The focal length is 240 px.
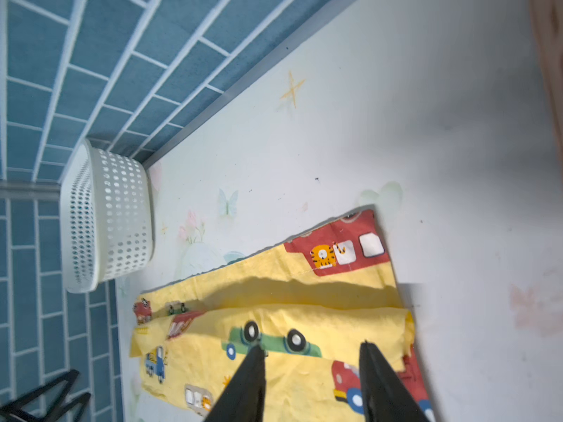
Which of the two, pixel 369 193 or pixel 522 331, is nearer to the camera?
pixel 522 331

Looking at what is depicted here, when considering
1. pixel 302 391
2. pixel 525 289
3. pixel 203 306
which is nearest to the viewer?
pixel 525 289

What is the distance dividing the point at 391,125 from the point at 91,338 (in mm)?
821

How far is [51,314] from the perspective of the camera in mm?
609

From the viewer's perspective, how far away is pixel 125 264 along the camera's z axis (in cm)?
43.6

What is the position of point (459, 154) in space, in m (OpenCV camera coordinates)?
(0.112, -0.033, 0.138)

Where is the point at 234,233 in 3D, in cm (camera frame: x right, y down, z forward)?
(-5.7, 2.7, 30.5)

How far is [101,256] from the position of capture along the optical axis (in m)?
0.402

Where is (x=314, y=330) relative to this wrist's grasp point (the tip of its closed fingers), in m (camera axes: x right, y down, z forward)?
(0.018, 0.043, 0.106)

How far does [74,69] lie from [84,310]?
1.889 ft

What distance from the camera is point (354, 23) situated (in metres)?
0.194

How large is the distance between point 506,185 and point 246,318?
0.254 m

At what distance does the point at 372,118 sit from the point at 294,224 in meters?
0.112

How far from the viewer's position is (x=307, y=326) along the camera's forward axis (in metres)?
0.204

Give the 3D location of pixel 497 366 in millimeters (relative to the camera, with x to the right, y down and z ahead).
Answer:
(125, 84, 122)

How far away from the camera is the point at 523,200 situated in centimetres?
11.7

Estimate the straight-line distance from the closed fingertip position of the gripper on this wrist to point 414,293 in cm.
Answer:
10.2

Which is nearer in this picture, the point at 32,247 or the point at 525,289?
the point at 525,289

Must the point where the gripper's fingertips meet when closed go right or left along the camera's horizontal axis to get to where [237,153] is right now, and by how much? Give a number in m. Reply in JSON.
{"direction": "left", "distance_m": 0.063}

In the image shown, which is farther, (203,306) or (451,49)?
(203,306)

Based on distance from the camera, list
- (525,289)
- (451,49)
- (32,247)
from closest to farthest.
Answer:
(525,289)
(451,49)
(32,247)

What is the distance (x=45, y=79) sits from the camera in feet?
1.055

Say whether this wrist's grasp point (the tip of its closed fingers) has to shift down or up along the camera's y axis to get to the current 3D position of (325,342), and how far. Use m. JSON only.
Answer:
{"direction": "down", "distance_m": 0.050}

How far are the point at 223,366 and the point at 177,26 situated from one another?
358 mm

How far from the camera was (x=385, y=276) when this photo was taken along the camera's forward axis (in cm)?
16.8

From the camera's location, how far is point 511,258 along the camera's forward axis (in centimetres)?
11.9

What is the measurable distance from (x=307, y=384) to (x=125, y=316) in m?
0.559
